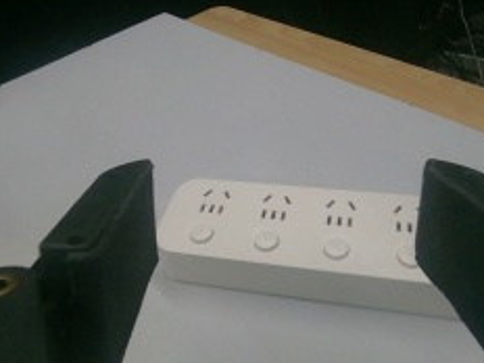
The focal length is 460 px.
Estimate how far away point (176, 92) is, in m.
0.484
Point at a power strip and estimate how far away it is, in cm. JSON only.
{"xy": [311, 243], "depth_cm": 27.2}
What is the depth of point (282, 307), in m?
0.277
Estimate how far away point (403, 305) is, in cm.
25.9
